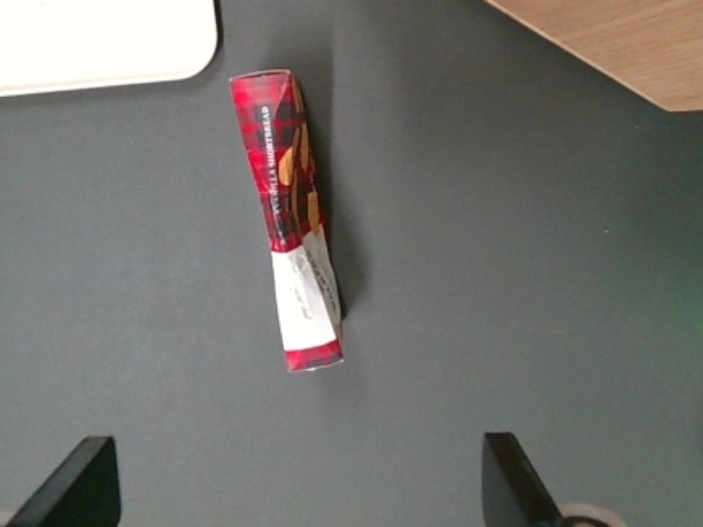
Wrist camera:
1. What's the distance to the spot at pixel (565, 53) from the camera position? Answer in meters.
approx. 0.514 m
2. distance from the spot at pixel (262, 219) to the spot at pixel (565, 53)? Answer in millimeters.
approx. 288 mm
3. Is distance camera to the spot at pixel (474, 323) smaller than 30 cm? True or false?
false
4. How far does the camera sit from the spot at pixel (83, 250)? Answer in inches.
approx. 20.6 in
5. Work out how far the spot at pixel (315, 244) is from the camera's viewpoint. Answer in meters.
approx. 0.482 m
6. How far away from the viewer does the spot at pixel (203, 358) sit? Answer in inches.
approx. 21.7 in
